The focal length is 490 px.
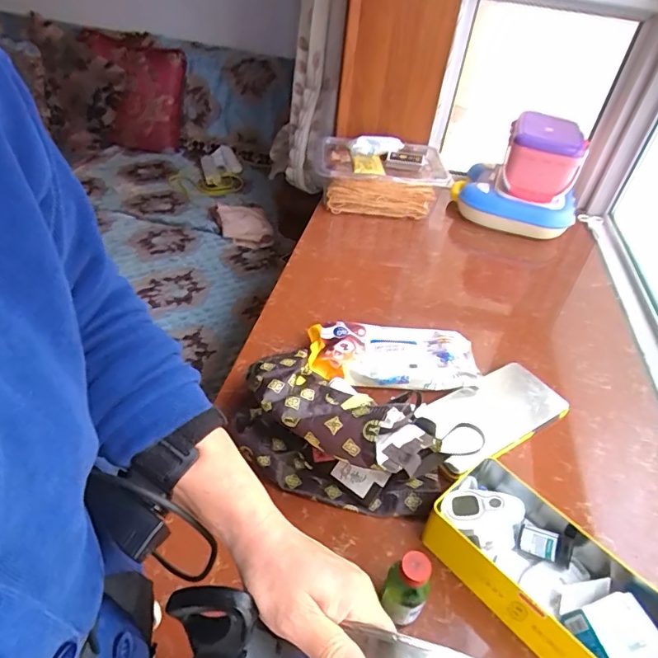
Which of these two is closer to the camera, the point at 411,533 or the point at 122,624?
the point at 122,624

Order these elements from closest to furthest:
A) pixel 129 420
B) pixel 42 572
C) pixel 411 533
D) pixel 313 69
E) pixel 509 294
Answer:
pixel 42 572 → pixel 129 420 → pixel 411 533 → pixel 509 294 → pixel 313 69

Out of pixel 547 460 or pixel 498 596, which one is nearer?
pixel 498 596

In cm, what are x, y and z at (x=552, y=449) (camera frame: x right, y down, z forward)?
(33.7, 18.3, 73.4)

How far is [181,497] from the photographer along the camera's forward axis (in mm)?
351

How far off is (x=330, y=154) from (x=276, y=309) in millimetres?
581

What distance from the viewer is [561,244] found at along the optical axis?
1.233 m

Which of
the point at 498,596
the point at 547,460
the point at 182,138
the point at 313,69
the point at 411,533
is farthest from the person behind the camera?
the point at 182,138

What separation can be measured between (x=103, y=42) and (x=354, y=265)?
2.054 metres

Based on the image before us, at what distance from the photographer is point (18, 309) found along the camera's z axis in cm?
23.1

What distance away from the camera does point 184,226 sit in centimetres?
193.3

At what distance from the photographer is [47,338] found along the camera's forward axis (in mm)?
244

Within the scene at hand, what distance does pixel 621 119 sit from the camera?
1424 millimetres

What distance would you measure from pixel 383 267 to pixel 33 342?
3.185 feet

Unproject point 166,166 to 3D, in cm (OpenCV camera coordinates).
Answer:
(-80.5, -80.0, 240.1)

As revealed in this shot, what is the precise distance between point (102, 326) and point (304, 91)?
56.90 inches

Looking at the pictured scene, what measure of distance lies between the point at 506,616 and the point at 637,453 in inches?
14.75

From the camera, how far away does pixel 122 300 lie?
0.359 m

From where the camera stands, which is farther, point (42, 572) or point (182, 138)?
point (182, 138)

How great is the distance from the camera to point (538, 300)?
1045 mm

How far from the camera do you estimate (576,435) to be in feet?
2.497

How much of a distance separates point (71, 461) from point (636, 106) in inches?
64.82

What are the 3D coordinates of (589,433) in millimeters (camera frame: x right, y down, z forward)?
(414, 166, 772)
